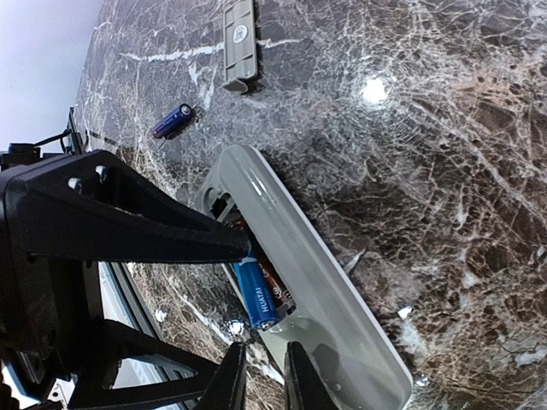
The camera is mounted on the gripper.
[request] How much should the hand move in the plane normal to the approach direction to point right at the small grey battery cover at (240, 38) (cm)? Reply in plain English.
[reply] Aligning the claw with the small grey battery cover at (240, 38) in the tool frame takes 1.4 centimetres left and 10.8 centimetres up.
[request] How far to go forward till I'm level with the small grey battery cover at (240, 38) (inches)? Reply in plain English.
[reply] Along the tool axis, the small grey battery cover at (240, 38) sits beyond the tool tip by 4.2 inches.
